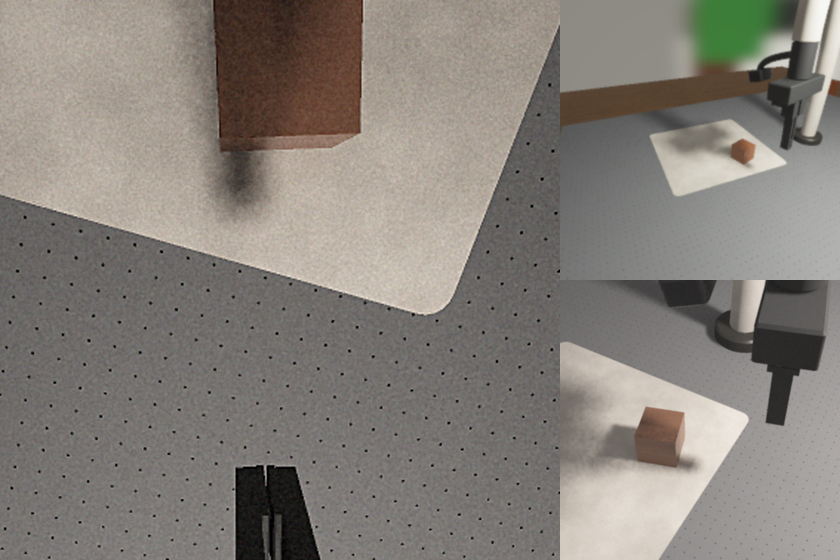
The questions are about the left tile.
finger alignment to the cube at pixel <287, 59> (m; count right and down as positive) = [0.010, -0.125]
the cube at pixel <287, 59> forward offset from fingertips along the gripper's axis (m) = 0.050
